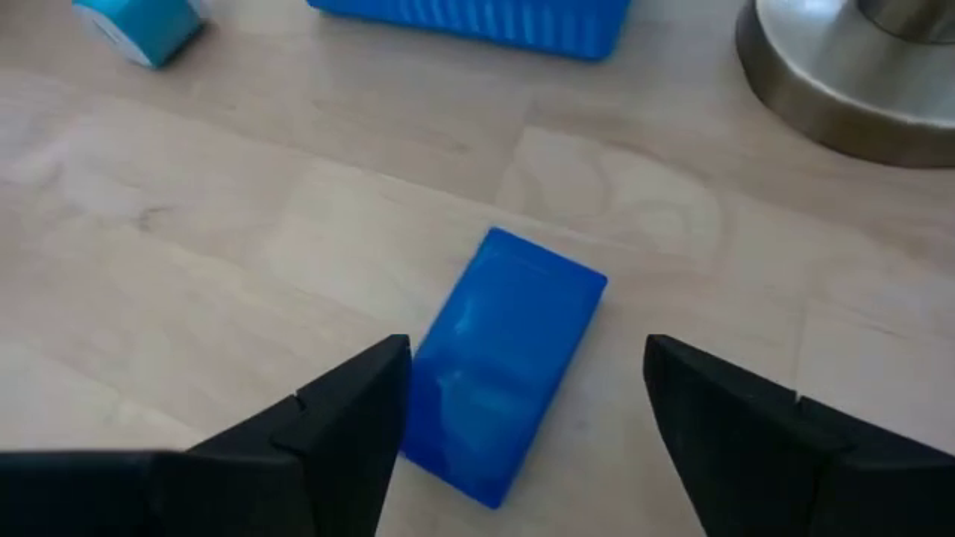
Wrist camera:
Query: Could you tell me how far to the left or right the flat blue block is from the fingers?
Result: left by 0.004 m
Query: Guess how far the flat blue block is from the lens.
Result: 0.114 m
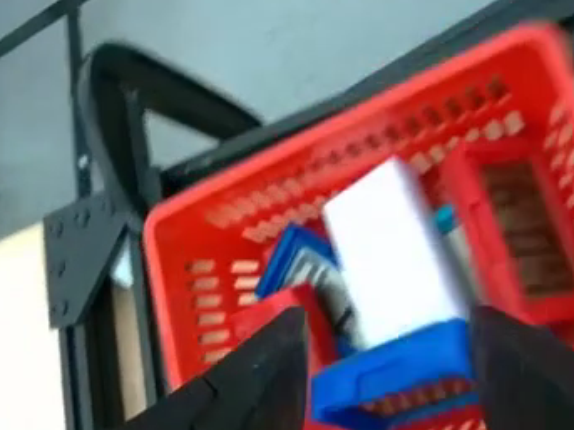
Query: Could you tell me how far to the left or right the white block at (x=390, y=260) is from the fingers?
Result: right by 0.007 m
Query: Guess how far the white block at (x=390, y=260) is from the lens.
Result: 0.173 m
